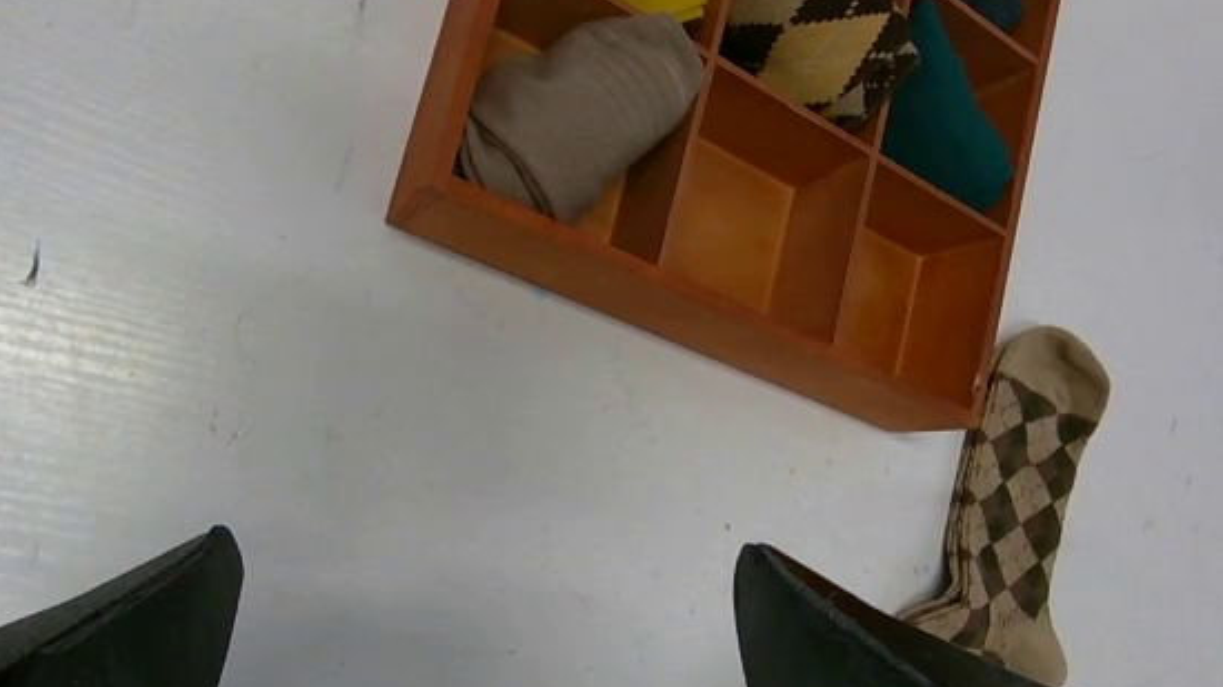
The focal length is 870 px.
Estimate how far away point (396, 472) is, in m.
0.317
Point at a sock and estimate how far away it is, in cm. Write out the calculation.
Location: (563, 116)
Endpoints: (530, 56), (633, 164)
Size in pixels = √((633 - 530)² + (164 - 56)²) = 149 px
True size ≈ 5.1 cm
Distance from the camera = focal length · true size / size in pixels = 870 · 5.1 / 149 = 29.8 cm
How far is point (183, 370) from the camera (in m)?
0.287
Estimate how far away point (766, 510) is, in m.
0.387
